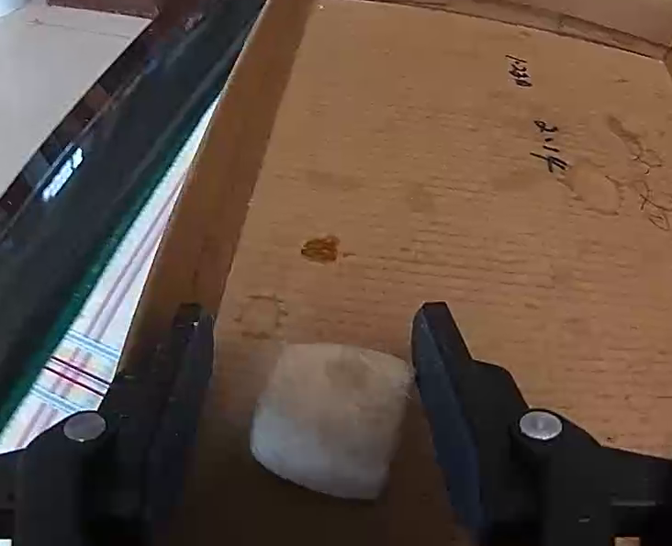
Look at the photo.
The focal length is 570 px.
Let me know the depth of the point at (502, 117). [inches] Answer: The point at (502, 117) sits about 8.3 in away.
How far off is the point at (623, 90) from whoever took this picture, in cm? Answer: The depth is 23.0 cm.
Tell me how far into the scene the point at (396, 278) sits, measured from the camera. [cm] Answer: 16.7 cm from the camera.
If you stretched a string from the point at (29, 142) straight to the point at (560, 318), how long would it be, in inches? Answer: About 51.5 in, straight-line.
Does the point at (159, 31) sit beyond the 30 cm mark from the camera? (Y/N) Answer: N
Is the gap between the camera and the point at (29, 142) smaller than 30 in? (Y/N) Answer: N
